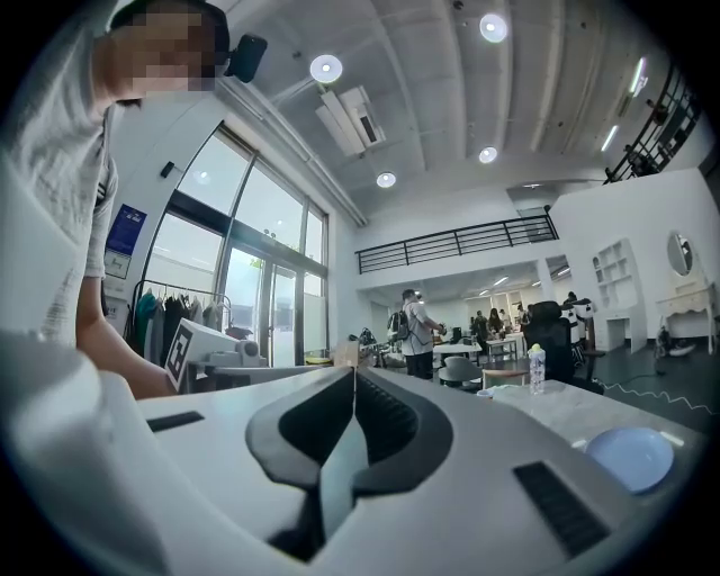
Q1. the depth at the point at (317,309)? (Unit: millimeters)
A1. 3965 mm

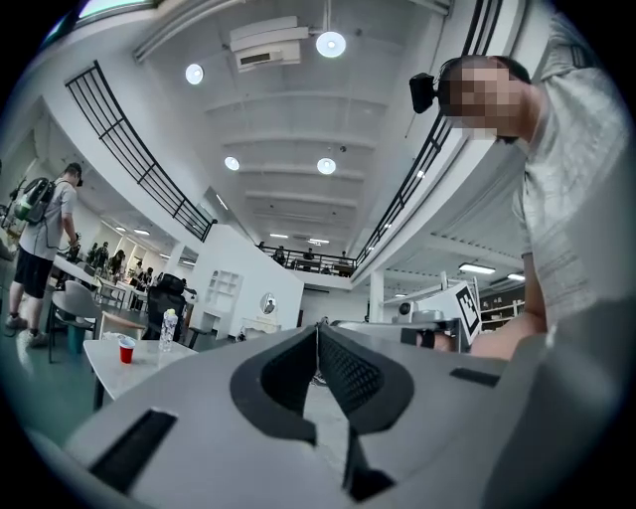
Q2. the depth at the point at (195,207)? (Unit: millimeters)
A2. 4214 mm

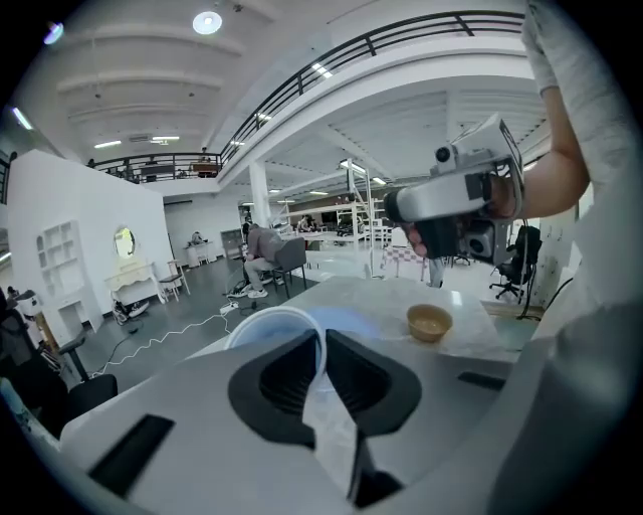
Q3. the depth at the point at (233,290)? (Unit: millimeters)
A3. 2258 mm

